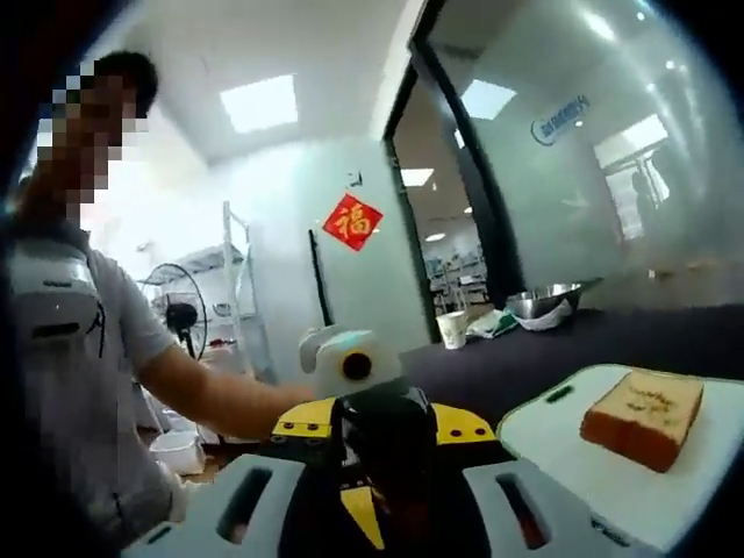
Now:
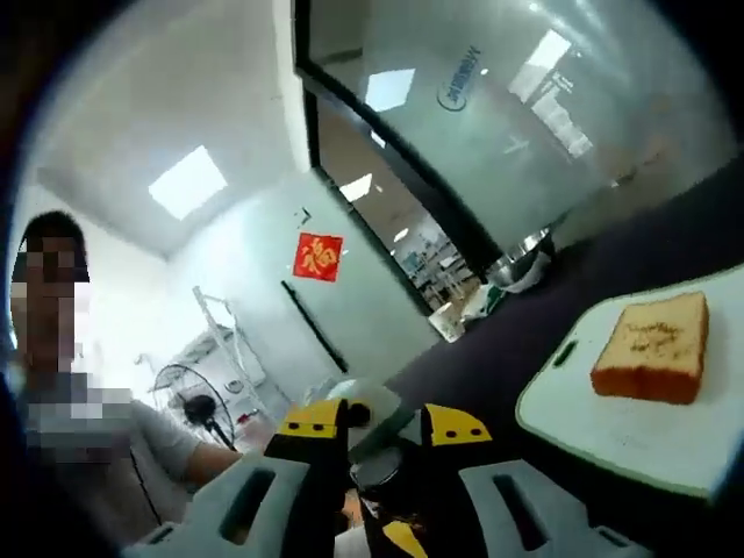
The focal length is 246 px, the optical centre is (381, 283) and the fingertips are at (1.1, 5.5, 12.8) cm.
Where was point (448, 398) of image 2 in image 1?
[434, 396]
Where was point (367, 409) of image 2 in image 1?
[369, 362]
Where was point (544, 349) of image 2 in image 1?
[540, 384]
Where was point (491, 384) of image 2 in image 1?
[477, 397]
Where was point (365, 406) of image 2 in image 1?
[367, 357]
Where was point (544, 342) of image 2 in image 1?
[541, 378]
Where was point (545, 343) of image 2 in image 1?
[542, 379]
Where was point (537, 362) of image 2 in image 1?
[530, 392]
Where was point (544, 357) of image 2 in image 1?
[539, 390]
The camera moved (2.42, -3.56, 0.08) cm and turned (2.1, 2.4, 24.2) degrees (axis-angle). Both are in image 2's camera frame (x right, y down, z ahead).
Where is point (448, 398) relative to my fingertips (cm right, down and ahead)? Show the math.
Same point in image 1: (434, 396)
Lens distortion: too large to triangulate
Depth by eye ≈ 31.8 cm
Right of the camera ≈ 9.6 cm
Down from the camera ≈ 16.5 cm
From the fingertips = (right, down, depth) - fingertips = (9.6, 16.5, 31.8) - (1.1, 5.5, 12.8) = (8.5, 11.0, 19.0) cm
Between the fingers? no
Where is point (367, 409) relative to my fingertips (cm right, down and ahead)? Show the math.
Same point in image 1: (369, 362)
Lens distortion: too large to triangulate
Depth by eye ≈ 14.4 cm
Right of the camera ≈ -0.9 cm
Down from the camera ≈ 8.2 cm
From the fingertips = (right, down, depth) - fingertips = (-0.9, 8.2, 14.4) - (1.1, 5.5, 12.8) = (-2.0, 2.7, 1.6) cm
Between the fingers? no
